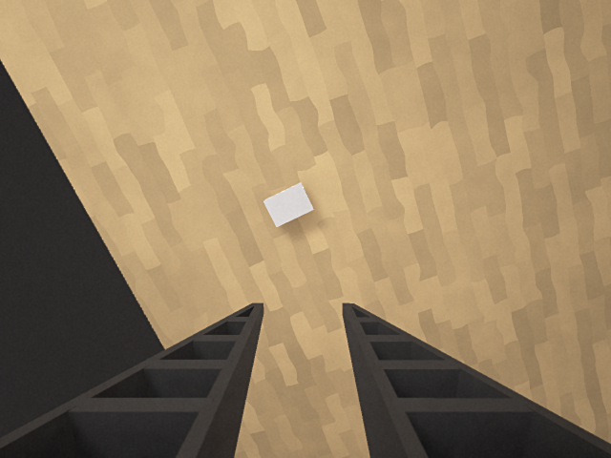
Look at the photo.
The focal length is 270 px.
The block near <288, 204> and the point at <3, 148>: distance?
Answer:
Approximately 0.679 m
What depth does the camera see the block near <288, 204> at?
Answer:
Approximately 0.205 m
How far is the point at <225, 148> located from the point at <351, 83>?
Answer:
Approximately 0.109 m
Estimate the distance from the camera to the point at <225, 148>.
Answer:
Approximately 0.212 m
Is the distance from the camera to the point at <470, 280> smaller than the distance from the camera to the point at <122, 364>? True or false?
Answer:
True
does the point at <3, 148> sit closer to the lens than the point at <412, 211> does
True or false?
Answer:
False
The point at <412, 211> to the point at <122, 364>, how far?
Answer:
Approximately 0.709 m
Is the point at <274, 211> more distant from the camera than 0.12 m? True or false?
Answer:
True
